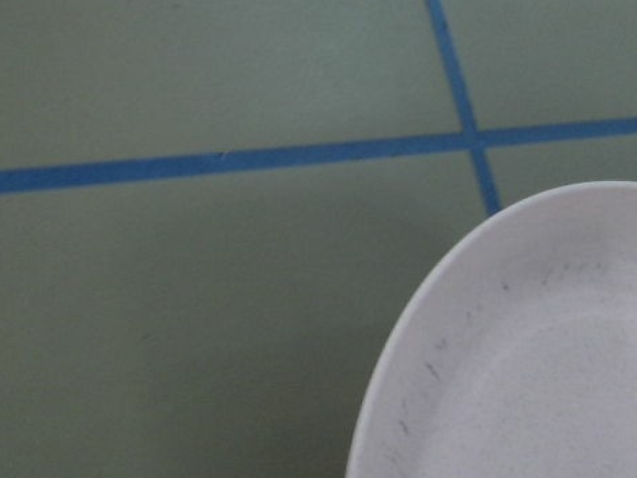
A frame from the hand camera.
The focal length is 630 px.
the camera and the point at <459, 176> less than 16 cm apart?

no

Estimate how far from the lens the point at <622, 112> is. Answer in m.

0.372 m

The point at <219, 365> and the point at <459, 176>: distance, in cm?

15.3 cm

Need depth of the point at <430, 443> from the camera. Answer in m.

0.209 m

